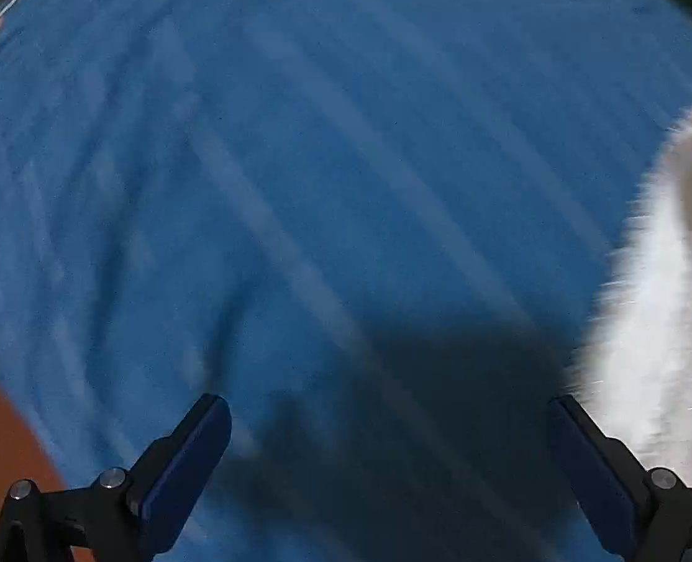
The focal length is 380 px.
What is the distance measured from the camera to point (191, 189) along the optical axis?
0.155m

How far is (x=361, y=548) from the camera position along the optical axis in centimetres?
12.7

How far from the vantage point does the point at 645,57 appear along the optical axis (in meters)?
0.158

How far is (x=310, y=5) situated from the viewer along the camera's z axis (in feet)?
0.566

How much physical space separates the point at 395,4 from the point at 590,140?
127 millimetres

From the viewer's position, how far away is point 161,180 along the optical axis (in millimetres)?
157

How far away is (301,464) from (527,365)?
0.096 metres

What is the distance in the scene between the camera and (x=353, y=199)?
149 mm

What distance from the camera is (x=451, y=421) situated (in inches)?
5.25

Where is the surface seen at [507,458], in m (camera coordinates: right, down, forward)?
(0.062, 0.070, 0.129)

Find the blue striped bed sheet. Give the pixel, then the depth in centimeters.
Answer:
[289,174], 15.3 centimeters

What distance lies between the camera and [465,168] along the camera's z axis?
5.84 inches

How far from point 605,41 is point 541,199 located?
0.449ft

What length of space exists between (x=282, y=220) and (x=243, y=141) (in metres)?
0.043

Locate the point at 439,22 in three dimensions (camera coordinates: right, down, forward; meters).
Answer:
(0.046, -0.138, 0.165)
